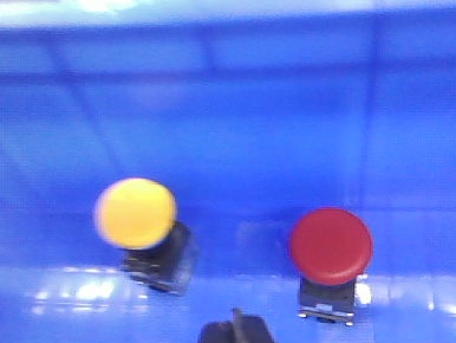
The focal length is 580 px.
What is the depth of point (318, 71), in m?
0.26
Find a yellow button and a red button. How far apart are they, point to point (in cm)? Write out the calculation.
Yellow button: pixel (136, 209), depth ≈ 29.7 cm
Red button: pixel (330, 241), depth ≈ 27.6 cm
Gap in the image plane ≈ 9.6 cm
Depth gap = 29.7 - 27.6 = 2.1 cm
Distance = √(gap in the image plane² + depth gap²) = √(9.6² + 2.1²) = 9.8 cm
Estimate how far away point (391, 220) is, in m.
0.36
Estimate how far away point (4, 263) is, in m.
0.38
